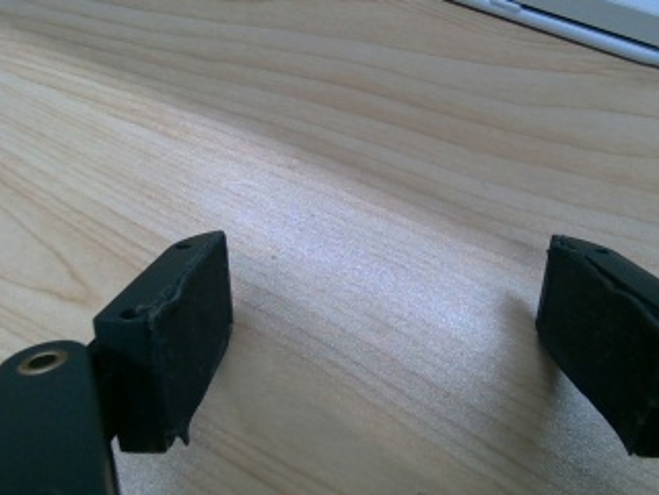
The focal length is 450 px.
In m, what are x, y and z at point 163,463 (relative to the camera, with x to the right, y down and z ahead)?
(-0.034, 0.044, 0.092)

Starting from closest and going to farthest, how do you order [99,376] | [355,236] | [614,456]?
[99,376], [614,456], [355,236]

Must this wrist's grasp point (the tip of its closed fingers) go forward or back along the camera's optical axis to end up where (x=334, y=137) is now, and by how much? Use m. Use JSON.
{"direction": "forward", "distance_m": 0.019}

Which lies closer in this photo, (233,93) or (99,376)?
(99,376)

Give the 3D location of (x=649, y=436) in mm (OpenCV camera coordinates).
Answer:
(48, 28, 65)

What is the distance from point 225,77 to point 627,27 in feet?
0.42

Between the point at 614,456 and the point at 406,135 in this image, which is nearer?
the point at 614,456

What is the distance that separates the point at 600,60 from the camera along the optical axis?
14.2 cm

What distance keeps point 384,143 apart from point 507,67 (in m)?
0.05

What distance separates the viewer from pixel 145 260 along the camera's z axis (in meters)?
0.11

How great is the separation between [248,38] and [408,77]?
0.185 feet

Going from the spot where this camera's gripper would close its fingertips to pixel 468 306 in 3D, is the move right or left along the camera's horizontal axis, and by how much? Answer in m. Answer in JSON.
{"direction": "right", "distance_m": 0.019}

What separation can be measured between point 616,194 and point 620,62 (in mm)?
55

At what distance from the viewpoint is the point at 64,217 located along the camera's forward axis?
121mm

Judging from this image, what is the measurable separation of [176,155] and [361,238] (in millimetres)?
59

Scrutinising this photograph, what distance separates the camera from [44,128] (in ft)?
0.45

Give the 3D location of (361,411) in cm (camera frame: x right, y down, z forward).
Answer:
(0.7, 3.5, 9.5)

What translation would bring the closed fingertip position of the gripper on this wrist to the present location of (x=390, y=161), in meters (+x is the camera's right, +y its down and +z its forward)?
(0.003, -0.031, 0.014)

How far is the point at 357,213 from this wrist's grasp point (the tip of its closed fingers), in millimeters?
18

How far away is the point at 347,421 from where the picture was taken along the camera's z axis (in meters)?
0.09

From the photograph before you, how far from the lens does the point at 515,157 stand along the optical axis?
0.411ft

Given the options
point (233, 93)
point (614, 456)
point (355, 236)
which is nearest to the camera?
point (614, 456)

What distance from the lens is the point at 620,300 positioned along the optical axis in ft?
0.22

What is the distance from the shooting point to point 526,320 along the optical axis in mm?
103

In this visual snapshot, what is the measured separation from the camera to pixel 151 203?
12.2cm

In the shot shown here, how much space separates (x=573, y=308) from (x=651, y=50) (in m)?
0.11

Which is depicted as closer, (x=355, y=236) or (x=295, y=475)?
(x=295, y=475)
